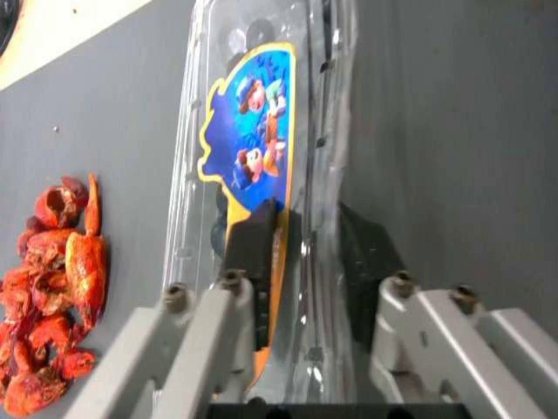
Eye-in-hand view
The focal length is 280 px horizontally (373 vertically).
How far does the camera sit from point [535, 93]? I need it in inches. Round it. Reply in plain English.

In this image, the depth of point [535, 93] is roughly 5in.

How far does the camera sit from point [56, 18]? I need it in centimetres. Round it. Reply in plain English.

The camera is separated from point [56, 18] by 39cm.

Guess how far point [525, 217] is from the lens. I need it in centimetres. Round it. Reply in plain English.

Along the camera's viewing axis, point [525, 217] is 11cm out.

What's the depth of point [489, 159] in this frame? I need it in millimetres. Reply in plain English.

Relative to the camera, point [489, 159] sits at a depth of 119mm.

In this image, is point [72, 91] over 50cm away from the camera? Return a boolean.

False

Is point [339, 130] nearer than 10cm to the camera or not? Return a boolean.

False

